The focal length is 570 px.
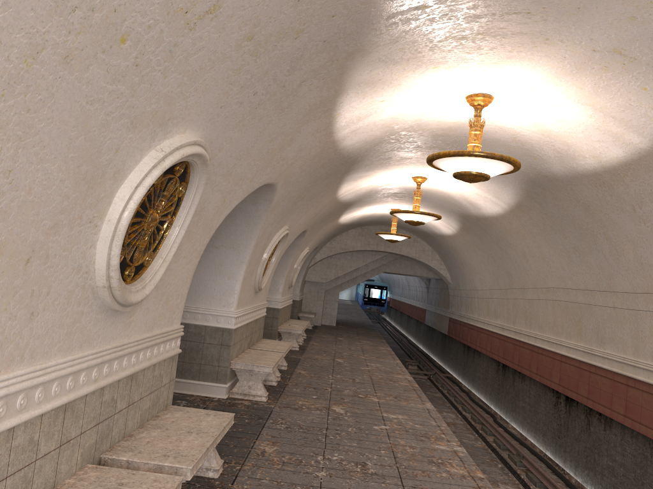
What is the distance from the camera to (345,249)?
67.5 feet

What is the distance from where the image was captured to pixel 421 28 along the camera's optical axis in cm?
439

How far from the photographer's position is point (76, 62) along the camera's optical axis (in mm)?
2173

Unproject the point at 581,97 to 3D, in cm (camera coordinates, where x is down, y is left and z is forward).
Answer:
(-145, -251, 557)

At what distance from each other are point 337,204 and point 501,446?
587 centimetres

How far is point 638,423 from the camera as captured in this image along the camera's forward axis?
7.54 metres

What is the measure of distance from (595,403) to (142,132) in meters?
8.37

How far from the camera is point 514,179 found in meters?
8.95

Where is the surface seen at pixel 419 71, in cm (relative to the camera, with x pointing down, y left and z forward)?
(-164, -88, 536)

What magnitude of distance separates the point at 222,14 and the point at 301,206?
671 centimetres

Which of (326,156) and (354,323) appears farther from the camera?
(354,323)

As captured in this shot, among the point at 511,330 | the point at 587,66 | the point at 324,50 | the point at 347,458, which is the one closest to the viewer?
the point at 324,50

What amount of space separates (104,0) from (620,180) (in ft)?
20.5

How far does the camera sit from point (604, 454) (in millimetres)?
8562

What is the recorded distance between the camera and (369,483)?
5.20 metres

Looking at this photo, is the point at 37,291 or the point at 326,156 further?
the point at 326,156

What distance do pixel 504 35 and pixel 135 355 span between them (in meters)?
3.88

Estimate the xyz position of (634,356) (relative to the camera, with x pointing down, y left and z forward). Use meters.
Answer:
(1.55, -4.25, 7.80)

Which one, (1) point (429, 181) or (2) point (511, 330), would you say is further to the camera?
(2) point (511, 330)

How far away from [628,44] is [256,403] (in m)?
6.08

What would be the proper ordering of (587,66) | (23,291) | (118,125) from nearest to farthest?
(23,291) < (118,125) < (587,66)

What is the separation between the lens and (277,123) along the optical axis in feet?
16.0

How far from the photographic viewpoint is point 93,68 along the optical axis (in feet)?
7.50
